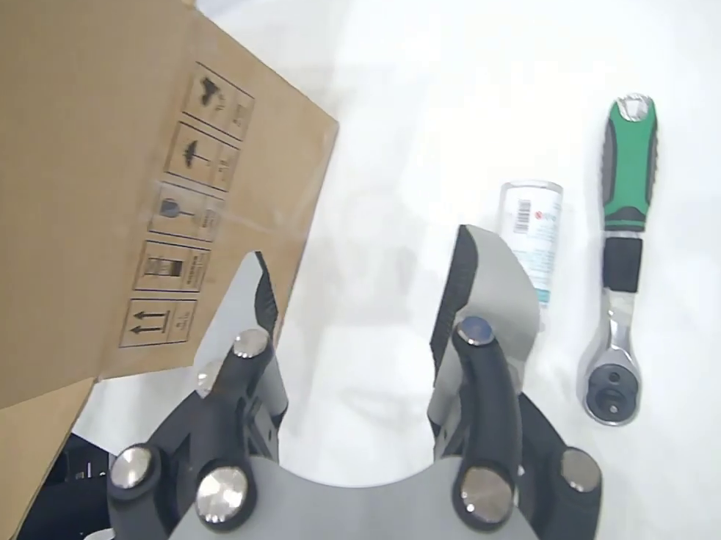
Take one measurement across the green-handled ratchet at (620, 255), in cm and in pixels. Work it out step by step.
True size ≈ 19.5 cm
Edge pixels: (606, 424), (634, 94)
Apparent size = √((634 − 606)² + (424 − 94)²) = 331 px
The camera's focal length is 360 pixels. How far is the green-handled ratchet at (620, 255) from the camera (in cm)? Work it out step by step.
Depth = focal length × true size / apparent size = 360 × 19.5 / 331 = 21.2 cm
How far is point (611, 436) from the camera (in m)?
0.21
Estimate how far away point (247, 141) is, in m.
0.26
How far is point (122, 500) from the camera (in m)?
0.06
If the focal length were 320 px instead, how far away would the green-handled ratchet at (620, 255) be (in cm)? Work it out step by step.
Depth = focal length × true size / apparent size = 320 × 19.5 / 331 = 18.9 cm
